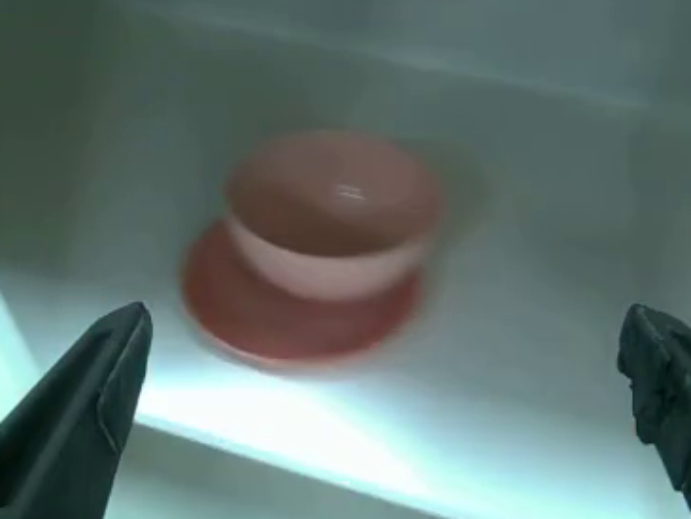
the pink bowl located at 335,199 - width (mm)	135
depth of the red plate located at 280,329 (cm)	38
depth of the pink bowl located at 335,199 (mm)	429
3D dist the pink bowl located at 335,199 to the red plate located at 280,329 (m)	0.11
